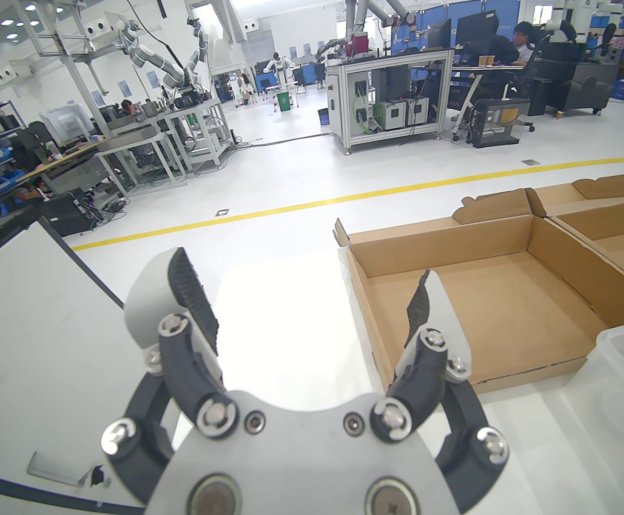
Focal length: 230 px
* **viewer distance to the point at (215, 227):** 7 feet
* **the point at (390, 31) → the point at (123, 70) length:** 14 feet
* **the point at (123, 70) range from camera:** 11 feet
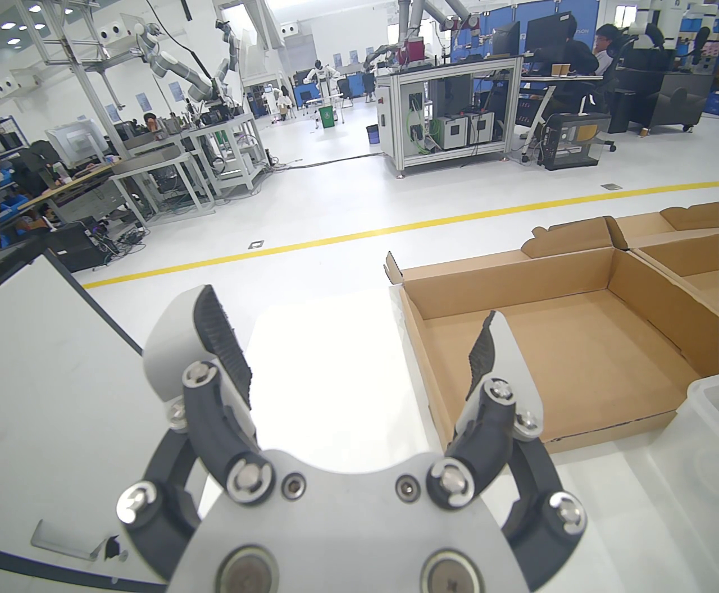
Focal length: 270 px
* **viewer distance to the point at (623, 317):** 1 foot
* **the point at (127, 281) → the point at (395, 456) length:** 9 feet
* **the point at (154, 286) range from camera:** 7 feet
